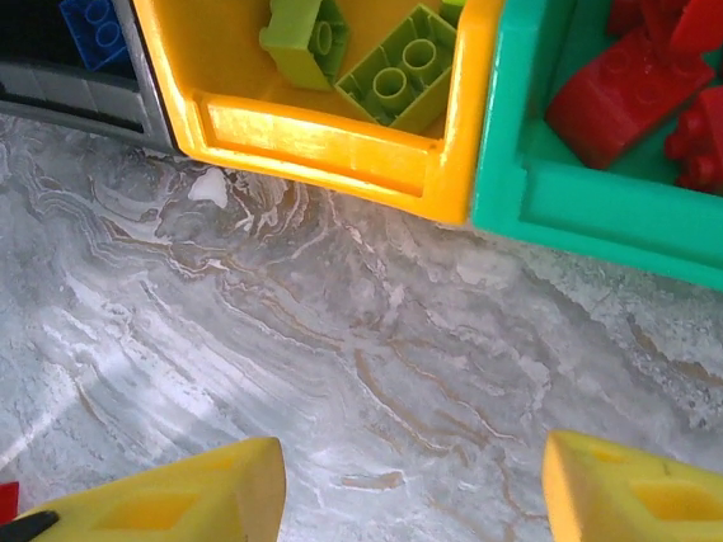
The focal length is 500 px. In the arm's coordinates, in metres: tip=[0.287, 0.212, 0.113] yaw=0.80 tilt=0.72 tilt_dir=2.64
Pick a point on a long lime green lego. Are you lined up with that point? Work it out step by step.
Long lime green lego: at (306, 34)
Where the gripper would land, going straight down: (473, 427)
Error right in the picture ≈ -0.052 m
Error up in the picture ≈ 0.149 m
Picture right, in the arm's axes = (cos(yaw), sin(yaw)) = (cos(0.80), sin(0.80)) = (0.697, 0.717)
Picture up, in the arm's axes = (-sin(yaw), cos(yaw)) = (-0.717, 0.697)
Move = error right × picture right + error up × picture up = -0.052 × (0.697, 0.717) + 0.149 × (-0.717, 0.697) = (-0.143, 0.067) m
Goal = tip + move = (0.287, 0.212) + (-0.143, 0.067) = (0.144, 0.279) m
Distance to move = √((-0.143)² + 0.067²) = 0.158 m
Lined up (within 0.02 m)? 0.158 ≥ 0.02, so no
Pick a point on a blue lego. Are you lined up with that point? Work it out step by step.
Blue lego: at (92, 19)
Where the gripper would land, going straight down: (473, 427)
Error right in the picture ≈ -0.169 m
Error up in the picture ≈ 0.190 m
Picture right, in the arm's axes = (cos(yaw), sin(yaw)) = (cos(0.80), sin(0.80)) = (0.697, 0.717)
Picture up, in the arm's axes = (-sin(yaw), cos(yaw)) = (-0.717, 0.697)
Move = error right × picture right + error up × picture up = -0.169 × (0.697, 0.717) + 0.190 × (-0.717, 0.697) = (-0.254, 0.011) m
Goal = tip + move = (0.287, 0.212) + (-0.254, 0.011) = (0.033, 0.223) m
Distance to move = √((-0.254)² + 0.011²) = 0.254 m
Lined up (within 0.02 m)? 0.254 ≥ 0.02, so no
